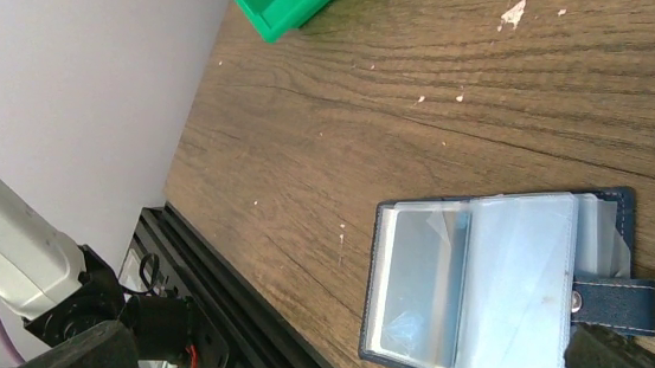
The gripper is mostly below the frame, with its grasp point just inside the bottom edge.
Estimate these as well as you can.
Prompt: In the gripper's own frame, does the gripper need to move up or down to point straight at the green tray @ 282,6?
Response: up

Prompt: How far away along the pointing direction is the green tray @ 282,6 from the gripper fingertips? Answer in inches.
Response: ~15.4 inches

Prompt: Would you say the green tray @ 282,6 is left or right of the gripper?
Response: left

